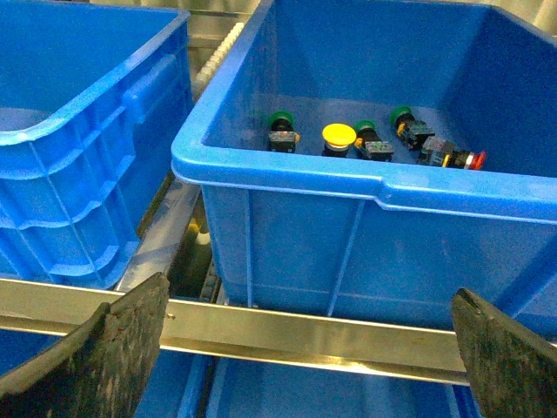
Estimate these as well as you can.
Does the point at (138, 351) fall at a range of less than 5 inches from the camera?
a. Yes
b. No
a

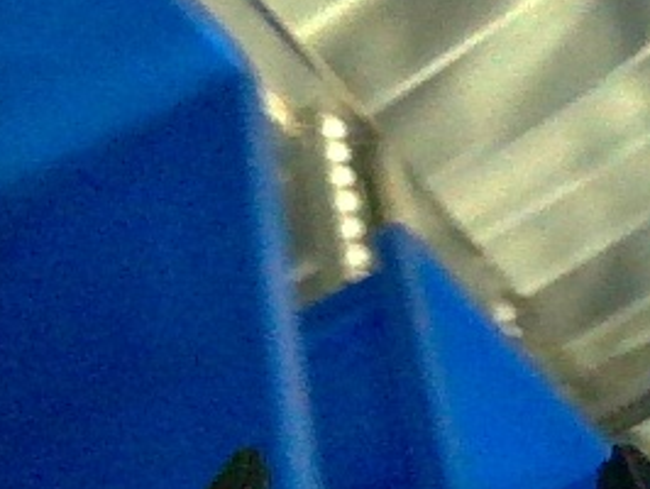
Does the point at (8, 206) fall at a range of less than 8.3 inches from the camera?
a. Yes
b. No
b

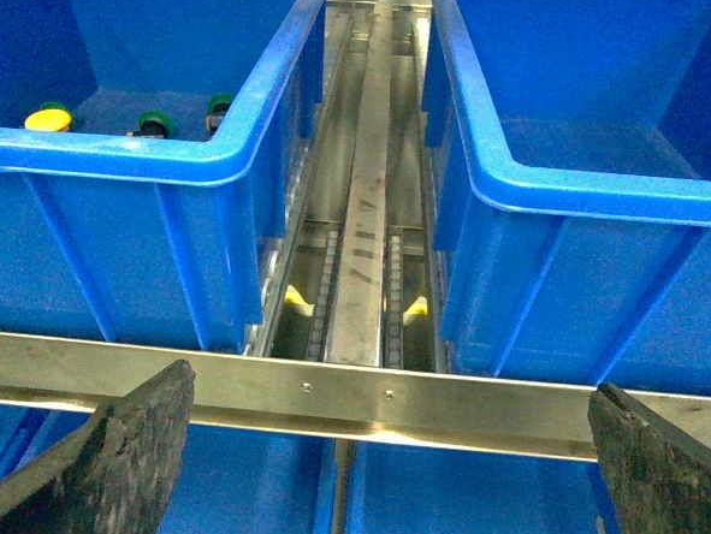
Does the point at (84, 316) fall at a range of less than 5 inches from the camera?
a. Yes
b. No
b

